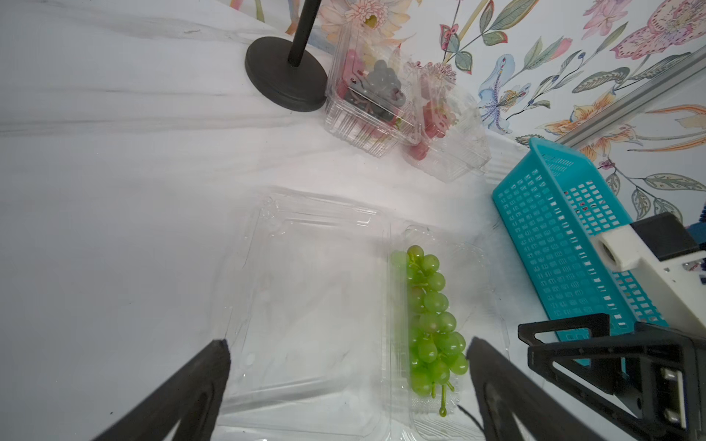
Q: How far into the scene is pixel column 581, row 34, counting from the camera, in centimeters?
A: 44.3
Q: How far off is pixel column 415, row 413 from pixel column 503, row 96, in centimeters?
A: 59.2
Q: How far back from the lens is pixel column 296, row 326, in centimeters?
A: 21.1
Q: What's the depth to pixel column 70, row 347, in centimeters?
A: 14.7
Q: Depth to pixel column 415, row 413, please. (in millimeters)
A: 227
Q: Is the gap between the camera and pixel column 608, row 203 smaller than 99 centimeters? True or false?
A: true
